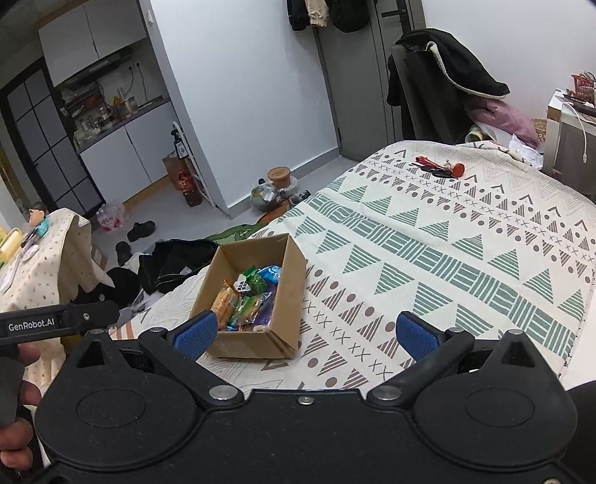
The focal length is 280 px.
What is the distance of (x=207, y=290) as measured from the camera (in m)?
0.456

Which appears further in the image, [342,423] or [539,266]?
[539,266]

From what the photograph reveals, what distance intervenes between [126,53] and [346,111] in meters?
2.111

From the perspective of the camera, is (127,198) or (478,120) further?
(127,198)

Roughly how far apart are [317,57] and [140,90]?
6.227 feet

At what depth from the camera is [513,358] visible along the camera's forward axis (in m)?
0.069

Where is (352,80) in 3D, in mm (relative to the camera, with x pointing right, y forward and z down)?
(277, 1419, -966)

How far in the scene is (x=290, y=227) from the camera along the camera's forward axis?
653 millimetres

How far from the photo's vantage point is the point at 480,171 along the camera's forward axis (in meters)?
0.625

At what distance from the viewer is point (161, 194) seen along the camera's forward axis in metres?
2.183

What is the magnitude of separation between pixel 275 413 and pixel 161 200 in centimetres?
237.6

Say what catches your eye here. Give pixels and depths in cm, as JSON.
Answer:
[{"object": "open cardboard box", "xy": [295, 268], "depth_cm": 46.1}, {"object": "bed", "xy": [447, 238], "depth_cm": 49.4}, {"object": "orange biscuit pack", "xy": [225, 300], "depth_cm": 45.2}, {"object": "blue packet", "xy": [271, 271], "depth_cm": 48.5}, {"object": "coat-draped chair", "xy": [435, 85], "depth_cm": 70.4}]

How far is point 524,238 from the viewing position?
42.9 centimetres

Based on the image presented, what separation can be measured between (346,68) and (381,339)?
1553 mm

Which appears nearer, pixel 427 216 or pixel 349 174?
pixel 427 216

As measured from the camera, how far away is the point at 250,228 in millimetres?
1477

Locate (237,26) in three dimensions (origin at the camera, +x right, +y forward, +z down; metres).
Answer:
(-0.353, 1.085, -1.137)

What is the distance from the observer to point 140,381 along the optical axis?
0.173 feet
